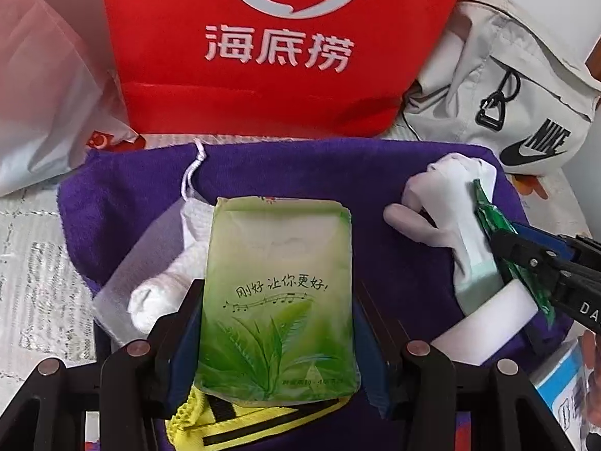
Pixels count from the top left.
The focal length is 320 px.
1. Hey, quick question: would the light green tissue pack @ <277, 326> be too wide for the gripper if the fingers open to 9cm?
No.
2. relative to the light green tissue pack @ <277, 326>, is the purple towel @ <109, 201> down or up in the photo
Up.
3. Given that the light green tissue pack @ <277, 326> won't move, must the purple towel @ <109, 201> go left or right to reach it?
Right.
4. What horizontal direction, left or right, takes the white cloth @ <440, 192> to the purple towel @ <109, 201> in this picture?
Left.
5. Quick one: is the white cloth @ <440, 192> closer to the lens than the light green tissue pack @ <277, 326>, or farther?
Farther.
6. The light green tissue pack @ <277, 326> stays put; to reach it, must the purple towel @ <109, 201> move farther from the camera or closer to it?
Closer.
